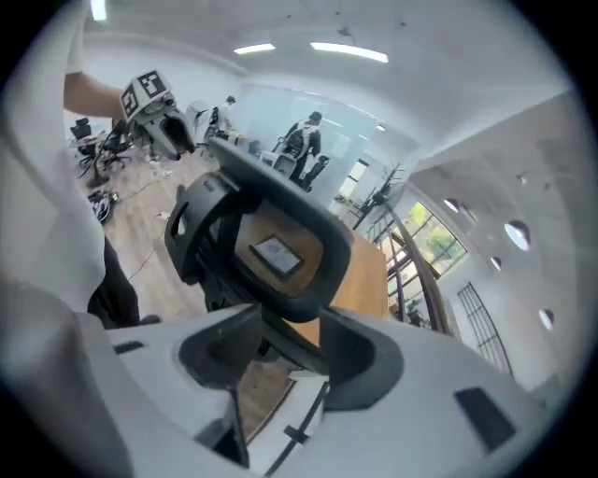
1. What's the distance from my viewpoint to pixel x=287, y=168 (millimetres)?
Maybe 2095 millimetres.
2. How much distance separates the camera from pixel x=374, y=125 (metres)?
2.184 metres or so.
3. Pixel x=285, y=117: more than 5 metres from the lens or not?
No
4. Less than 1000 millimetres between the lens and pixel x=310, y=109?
No
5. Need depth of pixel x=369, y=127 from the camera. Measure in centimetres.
About 224.3 centimetres.
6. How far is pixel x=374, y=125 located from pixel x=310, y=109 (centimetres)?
Looks like 150.3 centimetres.
